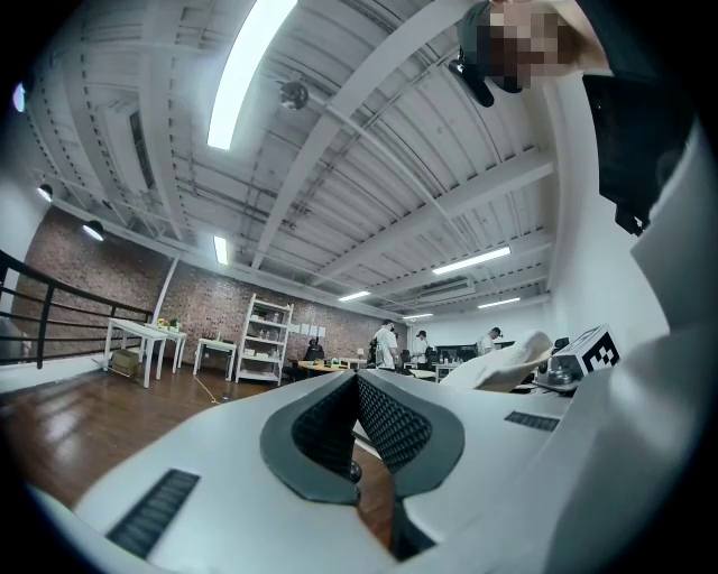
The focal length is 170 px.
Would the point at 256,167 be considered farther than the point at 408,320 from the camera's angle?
No

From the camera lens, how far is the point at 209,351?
10.090 ft

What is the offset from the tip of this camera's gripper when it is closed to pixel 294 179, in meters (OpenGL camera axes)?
(-0.650, 1.143, -1.469)

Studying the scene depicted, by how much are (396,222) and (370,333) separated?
472.9cm

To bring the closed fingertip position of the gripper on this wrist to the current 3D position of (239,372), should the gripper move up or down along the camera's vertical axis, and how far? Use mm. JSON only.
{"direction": "down", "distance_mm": 1947}

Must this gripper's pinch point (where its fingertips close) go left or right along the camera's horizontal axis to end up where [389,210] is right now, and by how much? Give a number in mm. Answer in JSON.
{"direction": "right", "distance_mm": 490}

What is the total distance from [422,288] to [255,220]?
4.652 m

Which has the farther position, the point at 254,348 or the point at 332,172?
the point at 254,348

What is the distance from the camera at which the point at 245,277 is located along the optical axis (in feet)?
13.119

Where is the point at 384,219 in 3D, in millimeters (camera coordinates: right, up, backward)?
(444, 979, -2496)

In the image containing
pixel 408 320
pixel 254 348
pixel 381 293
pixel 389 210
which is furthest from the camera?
pixel 408 320

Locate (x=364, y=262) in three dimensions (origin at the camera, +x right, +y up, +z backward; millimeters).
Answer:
(202, 464, -3925)

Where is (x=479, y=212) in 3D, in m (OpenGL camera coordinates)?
(1.857, 1.053, -2.100)

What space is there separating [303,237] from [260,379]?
138.14 inches

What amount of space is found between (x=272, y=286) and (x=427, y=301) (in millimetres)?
4605

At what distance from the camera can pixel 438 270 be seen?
264.4cm

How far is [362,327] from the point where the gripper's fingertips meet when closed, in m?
6.218

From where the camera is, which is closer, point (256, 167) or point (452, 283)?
point (256, 167)

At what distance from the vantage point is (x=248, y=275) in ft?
13.322

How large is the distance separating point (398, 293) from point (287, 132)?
5037 millimetres

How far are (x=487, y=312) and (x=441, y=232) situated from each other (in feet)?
13.317

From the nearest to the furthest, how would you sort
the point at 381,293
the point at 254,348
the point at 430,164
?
1. the point at 430,164
2. the point at 254,348
3. the point at 381,293

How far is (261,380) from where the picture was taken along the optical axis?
11.522 ft

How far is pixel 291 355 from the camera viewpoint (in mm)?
4304

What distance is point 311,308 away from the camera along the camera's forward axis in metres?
5.087

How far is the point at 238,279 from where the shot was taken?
393.1 cm

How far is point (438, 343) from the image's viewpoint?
5.622 meters
